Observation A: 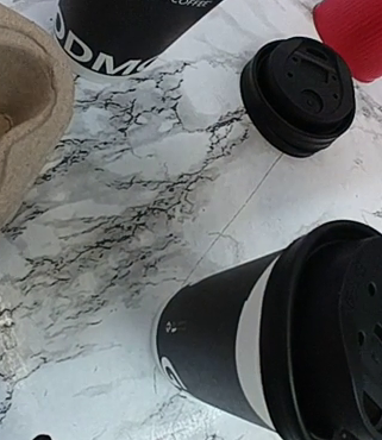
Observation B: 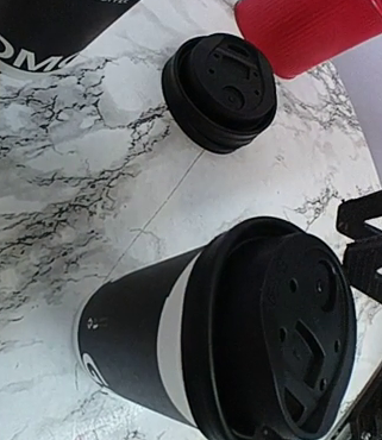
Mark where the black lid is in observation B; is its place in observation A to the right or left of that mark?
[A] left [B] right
B
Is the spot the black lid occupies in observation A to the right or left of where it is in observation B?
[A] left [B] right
B
